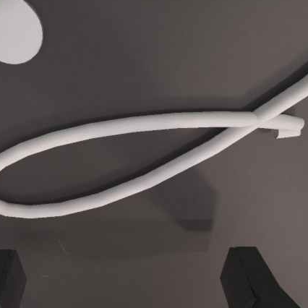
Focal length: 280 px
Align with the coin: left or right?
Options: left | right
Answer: left
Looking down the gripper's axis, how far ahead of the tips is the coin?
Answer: 1.6 cm
